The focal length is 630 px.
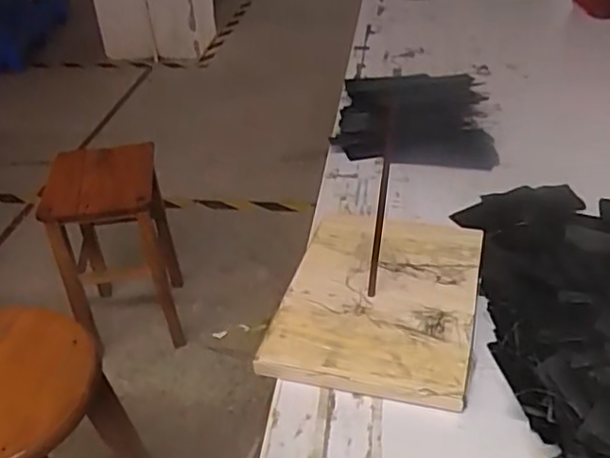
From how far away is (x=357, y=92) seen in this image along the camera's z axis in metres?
1.040

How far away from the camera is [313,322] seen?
1.992 ft

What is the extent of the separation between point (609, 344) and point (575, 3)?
1.316 meters

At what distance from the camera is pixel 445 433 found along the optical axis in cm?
51.8

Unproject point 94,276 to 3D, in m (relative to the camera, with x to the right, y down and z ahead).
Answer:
(-0.551, 0.125, 1.665)

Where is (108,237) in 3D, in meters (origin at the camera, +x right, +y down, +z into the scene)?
(-0.580, 0.024, 1.881)

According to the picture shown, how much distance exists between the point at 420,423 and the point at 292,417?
10.8 centimetres

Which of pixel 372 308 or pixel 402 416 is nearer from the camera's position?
pixel 402 416

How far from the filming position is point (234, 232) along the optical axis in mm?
2248

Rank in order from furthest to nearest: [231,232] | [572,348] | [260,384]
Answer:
[231,232] → [260,384] → [572,348]

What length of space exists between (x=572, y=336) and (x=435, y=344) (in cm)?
12.4

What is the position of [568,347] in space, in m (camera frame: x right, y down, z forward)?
(0.206, 0.093, 0.491)

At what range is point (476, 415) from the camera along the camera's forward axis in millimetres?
533

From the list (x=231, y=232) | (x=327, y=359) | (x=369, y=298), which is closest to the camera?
(x=327, y=359)

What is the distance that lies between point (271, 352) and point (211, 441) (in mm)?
1053

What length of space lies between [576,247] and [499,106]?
0.532m

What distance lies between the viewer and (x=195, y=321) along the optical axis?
1.782 metres

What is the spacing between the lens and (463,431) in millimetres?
522

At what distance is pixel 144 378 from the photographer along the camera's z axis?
165.1 centimetres

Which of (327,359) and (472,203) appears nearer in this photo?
(327,359)

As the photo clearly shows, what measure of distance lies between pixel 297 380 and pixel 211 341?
3.965ft

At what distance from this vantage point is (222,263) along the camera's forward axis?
208.2 centimetres

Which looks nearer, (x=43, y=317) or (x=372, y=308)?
(x=372, y=308)
